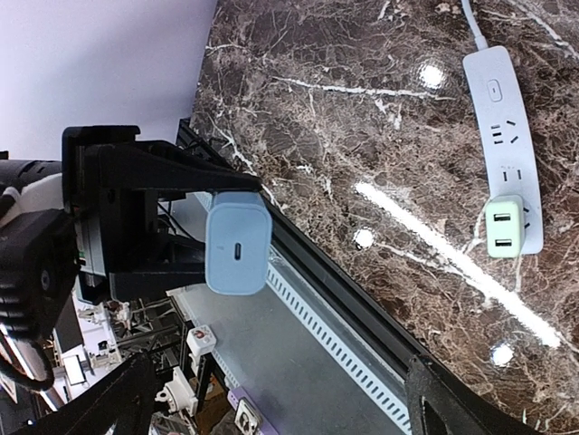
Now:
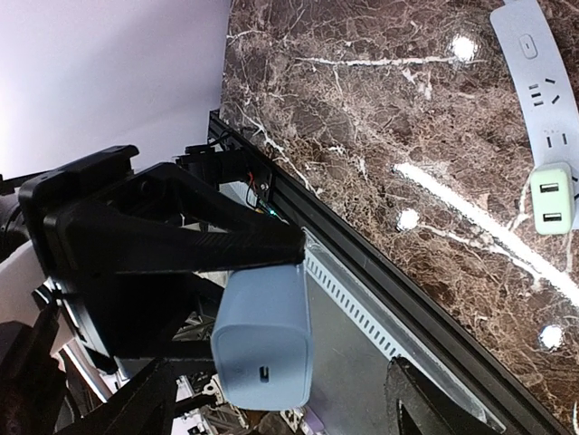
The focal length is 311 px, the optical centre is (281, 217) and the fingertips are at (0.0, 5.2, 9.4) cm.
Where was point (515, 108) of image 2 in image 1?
[476, 143]
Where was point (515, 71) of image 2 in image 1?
[480, 110]
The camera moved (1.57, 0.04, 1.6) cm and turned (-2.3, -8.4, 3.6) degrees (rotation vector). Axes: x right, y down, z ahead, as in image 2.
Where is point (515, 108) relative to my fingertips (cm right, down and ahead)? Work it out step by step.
Match in image 1: (476, 143)
Lens distortion: too large to triangulate
Depth by eye ~ 19.5 cm
Right of the camera ~ 19.4 cm
Down from the camera ~ -9.0 cm
Offset = (right, down, depth) - fingertips = (19.4, -9.0, 19.5) - (0.0, 5.2, 9.4) = (19.4, -14.2, 10.1) cm
If I closed now, would that point be between the fingertips? no
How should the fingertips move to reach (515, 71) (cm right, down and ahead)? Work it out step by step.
Match in image 1: (480, 110)
Lens distortion: too large to triangulate
Depth by eye ~ 16.6 cm
Right of the camera ~ 17.3 cm
Down from the camera ~ -10.8 cm
Offset = (right, down, depth) - fingertips = (17.3, -10.8, 16.6) - (0.0, 5.2, 9.4) = (17.3, -16.0, 7.2) cm
If I closed now, would that point be between the fingertips? no
